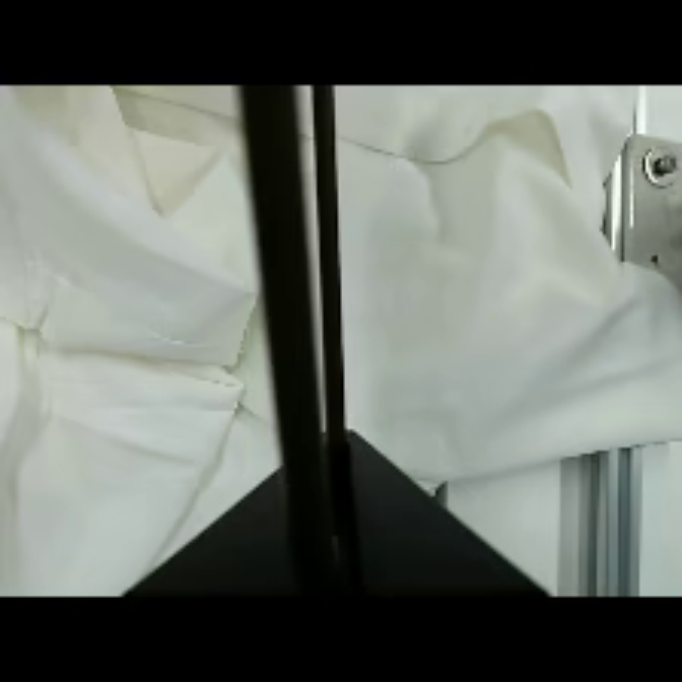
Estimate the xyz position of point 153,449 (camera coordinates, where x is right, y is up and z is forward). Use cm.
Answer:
(-6.4, -3.8, 28.4)

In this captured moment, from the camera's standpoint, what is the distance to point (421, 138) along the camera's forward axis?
32.9 cm

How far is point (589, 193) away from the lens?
1.110ft

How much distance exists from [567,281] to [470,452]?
0.284 feet

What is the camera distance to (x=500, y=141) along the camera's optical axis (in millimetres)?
330

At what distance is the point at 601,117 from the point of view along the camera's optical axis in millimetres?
340

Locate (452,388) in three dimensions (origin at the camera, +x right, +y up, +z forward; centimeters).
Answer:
(5.6, -1.6, 30.4)

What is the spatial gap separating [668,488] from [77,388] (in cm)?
28.3

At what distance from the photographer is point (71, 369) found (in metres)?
0.277

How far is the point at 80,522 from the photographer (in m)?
0.274

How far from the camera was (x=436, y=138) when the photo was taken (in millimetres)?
331

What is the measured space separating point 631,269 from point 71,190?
0.791ft

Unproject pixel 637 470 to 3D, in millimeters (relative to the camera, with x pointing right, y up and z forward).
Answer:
(156, -58, 356)

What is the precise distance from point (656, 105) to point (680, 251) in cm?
7.5

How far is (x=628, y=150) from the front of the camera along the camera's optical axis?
1.165 feet

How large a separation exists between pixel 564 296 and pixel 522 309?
2.0 cm

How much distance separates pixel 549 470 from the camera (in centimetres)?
34.2

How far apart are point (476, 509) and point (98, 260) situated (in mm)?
195
